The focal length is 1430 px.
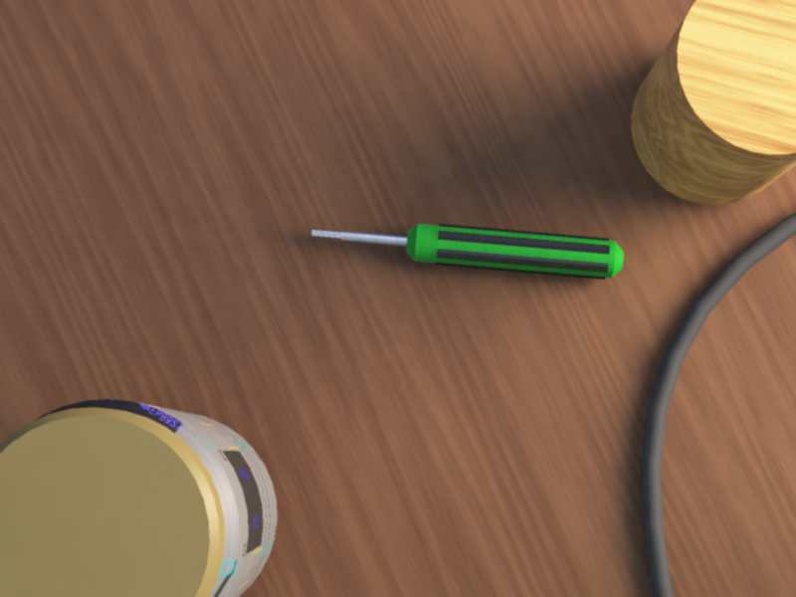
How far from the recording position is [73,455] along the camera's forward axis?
1.099 feet

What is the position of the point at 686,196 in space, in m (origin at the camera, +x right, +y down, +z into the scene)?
(0.095, -0.034, 0.475)

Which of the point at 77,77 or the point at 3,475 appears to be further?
the point at 77,77

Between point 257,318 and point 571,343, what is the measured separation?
0.10 metres

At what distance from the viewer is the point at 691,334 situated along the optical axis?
46.8cm

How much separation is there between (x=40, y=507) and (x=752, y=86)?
0.22 meters

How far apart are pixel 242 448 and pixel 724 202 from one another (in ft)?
0.58

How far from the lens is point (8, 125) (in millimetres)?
482

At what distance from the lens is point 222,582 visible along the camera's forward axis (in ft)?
1.15

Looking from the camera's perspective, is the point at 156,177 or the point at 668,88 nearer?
the point at 668,88

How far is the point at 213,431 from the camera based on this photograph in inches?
15.81

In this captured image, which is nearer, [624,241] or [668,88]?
[668,88]

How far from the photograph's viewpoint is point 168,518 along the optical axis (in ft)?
1.09

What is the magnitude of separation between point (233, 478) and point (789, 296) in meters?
0.21

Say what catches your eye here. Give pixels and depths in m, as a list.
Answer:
- screwdriver (497, 249): 0.465 m

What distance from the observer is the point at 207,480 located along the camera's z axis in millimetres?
338

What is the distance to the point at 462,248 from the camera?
465 millimetres

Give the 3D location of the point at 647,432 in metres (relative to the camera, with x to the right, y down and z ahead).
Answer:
(0.081, 0.043, 0.466)
